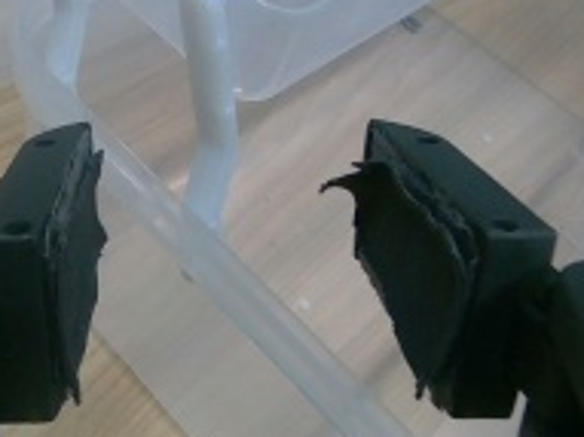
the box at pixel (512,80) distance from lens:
0.420 m
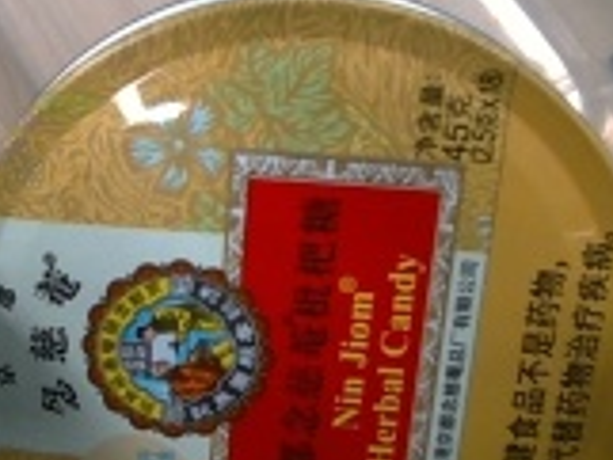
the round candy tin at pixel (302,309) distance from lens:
0.069 m
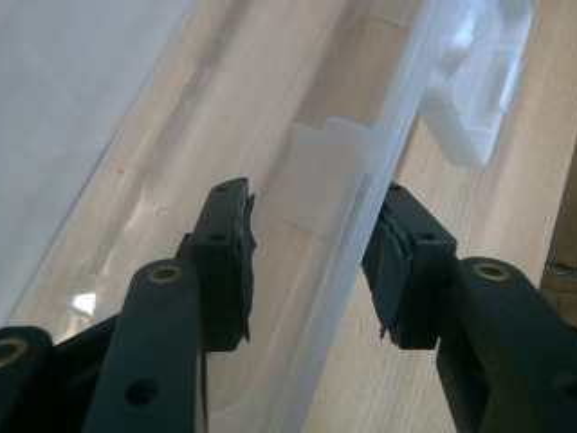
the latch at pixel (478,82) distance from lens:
0.137 m
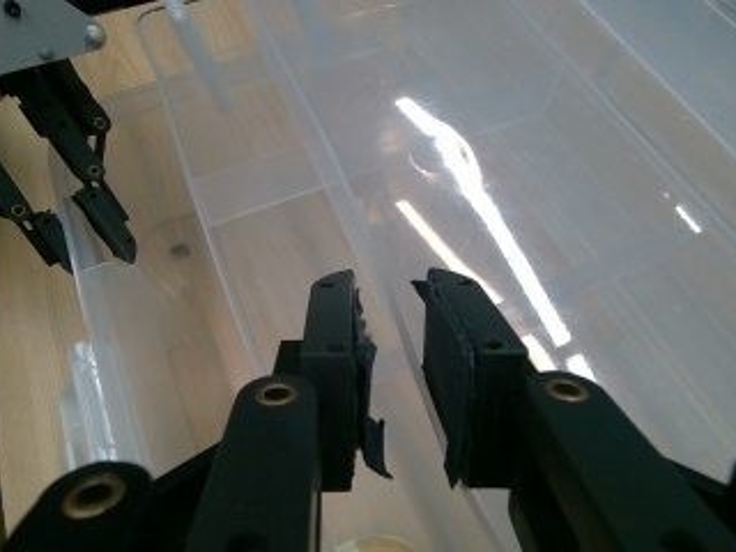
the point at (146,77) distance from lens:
0.408 m
